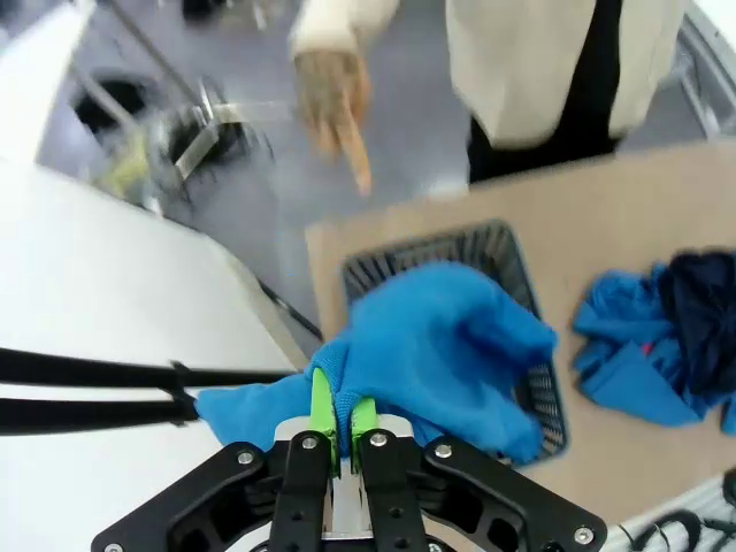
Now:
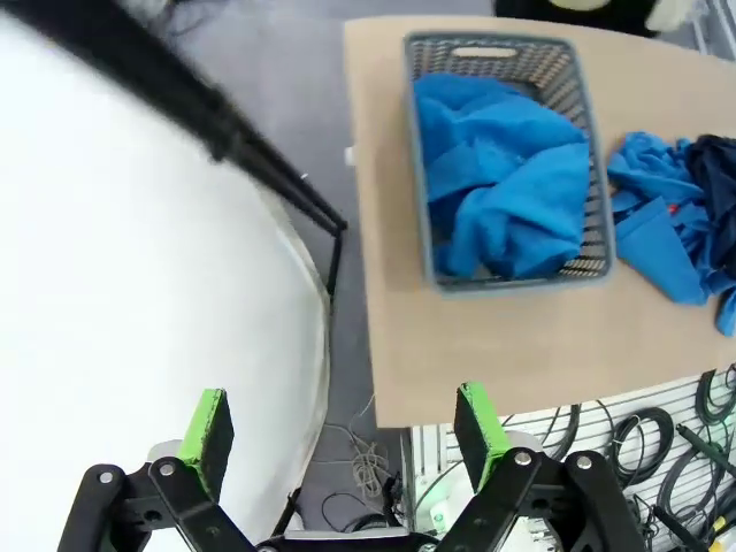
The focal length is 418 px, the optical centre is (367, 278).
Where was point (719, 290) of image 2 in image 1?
[717, 402]
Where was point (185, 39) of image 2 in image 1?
[200, 206]
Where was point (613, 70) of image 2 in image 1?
[574, 207]
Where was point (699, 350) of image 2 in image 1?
[706, 461]
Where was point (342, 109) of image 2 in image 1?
hidden
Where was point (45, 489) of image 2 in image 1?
out of view
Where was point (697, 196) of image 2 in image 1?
[669, 330]
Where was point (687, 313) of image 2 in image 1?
[686, 432]
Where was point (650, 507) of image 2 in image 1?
out of view
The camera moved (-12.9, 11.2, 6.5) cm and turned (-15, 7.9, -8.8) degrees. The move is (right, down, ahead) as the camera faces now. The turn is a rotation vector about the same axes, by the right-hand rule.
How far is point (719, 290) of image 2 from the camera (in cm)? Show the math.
In image 1: (717, 402)
Lens distortion: too large to triangulate
Estimated depth ≈ 48.7 cm
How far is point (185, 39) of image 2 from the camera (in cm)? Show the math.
In image 1: (200, 206)
Lens distortion: too large to triangulate
Estimated depth ≈ 139.2 cm
